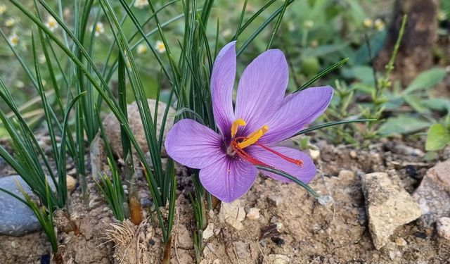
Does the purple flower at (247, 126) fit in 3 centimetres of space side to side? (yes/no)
No.
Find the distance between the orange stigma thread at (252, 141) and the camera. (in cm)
That's 29.2 centimetres.
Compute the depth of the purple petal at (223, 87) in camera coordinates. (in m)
The depth is 0.292 metres.
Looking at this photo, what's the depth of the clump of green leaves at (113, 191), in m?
That's 0.294 metres.
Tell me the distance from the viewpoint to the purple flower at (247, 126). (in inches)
Roughly 12.2 inches from the viewpoint.
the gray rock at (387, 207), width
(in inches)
Approximately 0.8 inches.
